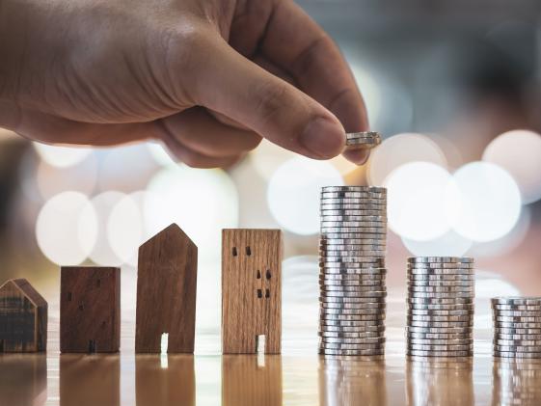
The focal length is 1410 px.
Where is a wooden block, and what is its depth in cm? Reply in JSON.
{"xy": [166, 292], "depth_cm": 51.0}
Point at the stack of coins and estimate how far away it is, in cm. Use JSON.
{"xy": [352, 271], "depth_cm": 49.8}
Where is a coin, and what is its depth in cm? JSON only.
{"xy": [524, 300], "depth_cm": 50.2}
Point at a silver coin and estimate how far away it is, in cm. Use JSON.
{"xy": [527, 341], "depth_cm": 50.3}
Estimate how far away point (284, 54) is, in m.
0.619
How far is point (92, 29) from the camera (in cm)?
52.0
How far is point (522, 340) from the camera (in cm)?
50.3
